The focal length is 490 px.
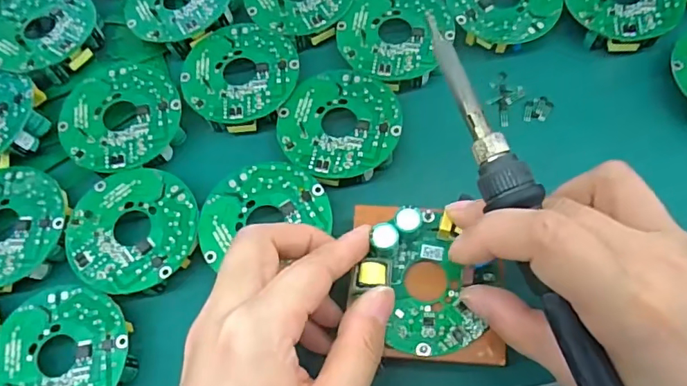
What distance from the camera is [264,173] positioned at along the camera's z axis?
0.255 m

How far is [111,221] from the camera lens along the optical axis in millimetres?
253

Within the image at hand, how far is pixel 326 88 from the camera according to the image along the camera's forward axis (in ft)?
0.900

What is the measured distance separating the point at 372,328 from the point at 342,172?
92 mm

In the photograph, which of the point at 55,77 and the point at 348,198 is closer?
the point at 348,198

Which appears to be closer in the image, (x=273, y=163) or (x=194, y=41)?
(x=273, y=163)

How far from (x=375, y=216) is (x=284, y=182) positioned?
5.1cm

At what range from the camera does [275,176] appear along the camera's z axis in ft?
0.833

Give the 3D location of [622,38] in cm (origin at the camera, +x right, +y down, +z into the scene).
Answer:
(15.3, -8.5, 27.1)

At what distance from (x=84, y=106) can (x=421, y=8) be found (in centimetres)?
19.5

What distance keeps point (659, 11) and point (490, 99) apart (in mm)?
104

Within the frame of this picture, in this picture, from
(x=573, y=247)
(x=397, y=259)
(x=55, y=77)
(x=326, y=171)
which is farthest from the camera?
(x=55, y=77)

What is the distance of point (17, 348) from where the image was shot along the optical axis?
0.759 ft

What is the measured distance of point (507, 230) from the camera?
16.2 centimetres

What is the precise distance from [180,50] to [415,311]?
0.661 ft

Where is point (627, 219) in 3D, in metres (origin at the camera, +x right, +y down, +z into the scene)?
(0.104, 0.010, 0.175)

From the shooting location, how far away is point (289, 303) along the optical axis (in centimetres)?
17.2

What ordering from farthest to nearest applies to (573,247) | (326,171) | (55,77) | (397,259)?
(55,77), (326,171), (397,259), (573,247)

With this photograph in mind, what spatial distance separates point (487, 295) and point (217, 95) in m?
0.177

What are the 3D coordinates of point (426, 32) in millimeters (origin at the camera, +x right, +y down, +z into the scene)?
(47, -89, 280)

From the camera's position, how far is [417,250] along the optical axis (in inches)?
8.94

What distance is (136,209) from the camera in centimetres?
25.4

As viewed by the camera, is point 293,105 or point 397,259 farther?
point 293,105
